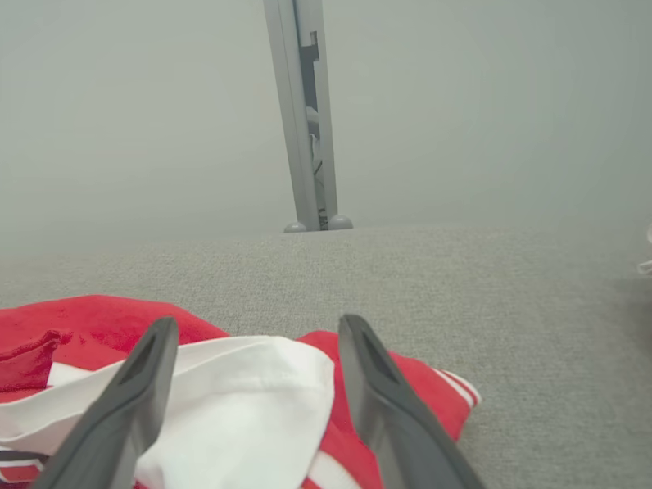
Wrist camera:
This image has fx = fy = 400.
[request] How far is pixel (x=255, y=474) from where the picture was taken, in centimeters? Tell me briefly.
[reply] 11.6cm, roughly.
[request] Which one is farther, camera-wise: pixel (x=118, y=251) or pixel (x=453, y=310)? Tell me briefly.
[reply] Pixel (x=118, y=251) is further.
[request] Please tell me the depth of pixel (x=16, y=235) as seen from the camera. Give it in centimeters. Tell me briefly.
[reply] Its depth is about 72.1cm.
[request] Is it pixel (x=38, y=18) or pixel (x=266, y=375) that's farther from the camera? Tell me briefly.
[reply] The farther one is pixel (x=38, y=18).
